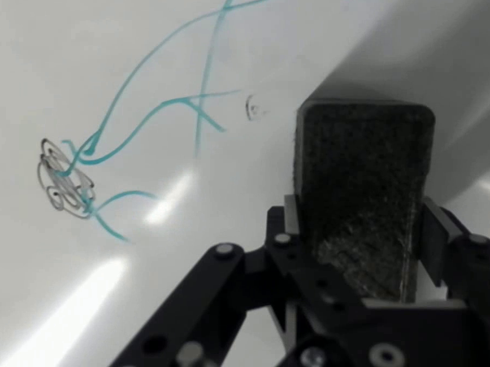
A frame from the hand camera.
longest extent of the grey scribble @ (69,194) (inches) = 1.1
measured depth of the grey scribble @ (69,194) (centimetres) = 16.1
